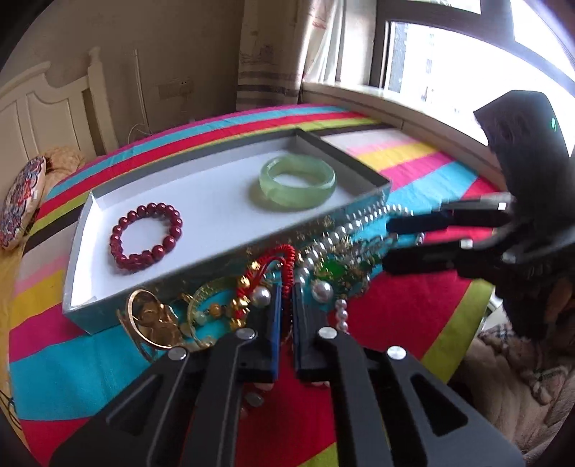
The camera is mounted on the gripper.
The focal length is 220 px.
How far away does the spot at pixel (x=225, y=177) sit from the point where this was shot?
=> 23.8 cm
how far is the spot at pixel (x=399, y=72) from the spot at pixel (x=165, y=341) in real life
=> 114.2 cm
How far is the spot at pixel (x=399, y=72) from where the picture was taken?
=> 69.0 cm
